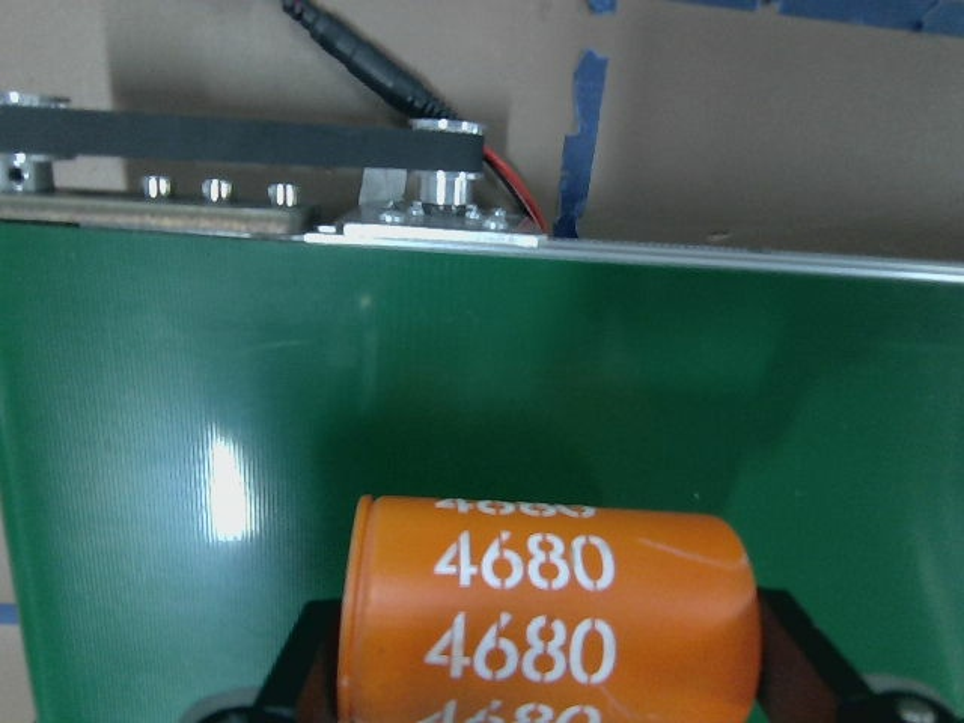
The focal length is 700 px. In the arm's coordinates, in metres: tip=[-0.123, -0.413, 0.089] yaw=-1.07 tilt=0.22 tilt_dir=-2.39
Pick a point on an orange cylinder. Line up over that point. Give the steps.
Orange cylinder: pixel (490, 610)
Going straight down, the gripper lands at: (528, 556)
Offset right in the picture ≈ -0.014 m
Offset up in the picture ≈ 0.027 m (as if seen from straight overhead; perspective puts the point's pixel below the landing spot)
Picture right, in the arm's axes = (cos(yaw), sin(yaw)) = (cos(-1.07), sin(-1.07)) = (0.480, -0.877)
Picture up, in the arm's axes = (-sin(yaw), cos(yaw)) = (0.877, 0.480)
Move = offset right × picture right + offset up × picture up = -0.014 × (0.480, -0.877) + 0.027 × (0.877, 0.480) = (0.017, 0.025) m
New position = tip + move = (-0.123, -0.413) + (0.017, 0.025) = (-0.106, -0.388) m
Length of the move = √(0.017² + 0.025²) = 0.030 m
Lined up before moving (within 0.02 m)? 0.030 ≥ 0.02, so no
